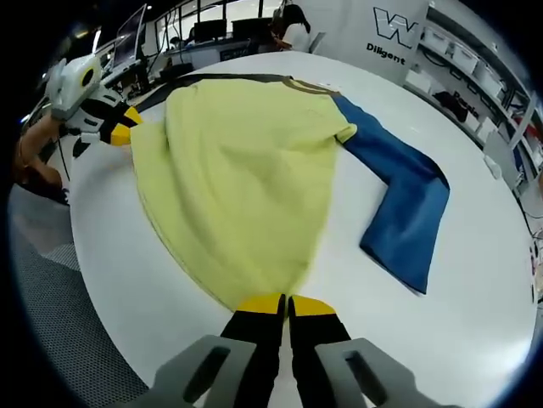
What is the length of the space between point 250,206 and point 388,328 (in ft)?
0.511

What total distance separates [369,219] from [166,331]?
199 mm

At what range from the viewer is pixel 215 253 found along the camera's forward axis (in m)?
0.126

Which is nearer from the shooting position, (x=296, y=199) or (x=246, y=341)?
(x=246, y=341)

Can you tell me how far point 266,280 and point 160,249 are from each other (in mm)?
94

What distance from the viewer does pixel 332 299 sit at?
0.382 ft

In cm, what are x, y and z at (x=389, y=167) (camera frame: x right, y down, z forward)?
(13.6, -5.8, 19.1)

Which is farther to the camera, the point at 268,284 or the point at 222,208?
the point at 222,208

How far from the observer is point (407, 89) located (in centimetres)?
122.8

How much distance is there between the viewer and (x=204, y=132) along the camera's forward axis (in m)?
0.193

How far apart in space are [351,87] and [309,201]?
43.6 cm

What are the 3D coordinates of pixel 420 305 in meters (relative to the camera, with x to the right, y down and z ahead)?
(0.128, 0.085, 0.111)

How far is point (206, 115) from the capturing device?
8.43 inches

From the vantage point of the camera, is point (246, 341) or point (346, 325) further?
point (346, 325)

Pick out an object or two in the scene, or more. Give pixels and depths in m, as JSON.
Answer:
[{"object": "blue sleeve", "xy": [407, 204], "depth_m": 0.153}, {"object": "yellow garment", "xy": [237, 170], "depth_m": 0.169}]

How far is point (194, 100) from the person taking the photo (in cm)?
21.8

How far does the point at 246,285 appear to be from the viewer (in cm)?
11.7

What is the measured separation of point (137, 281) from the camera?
10.7cm
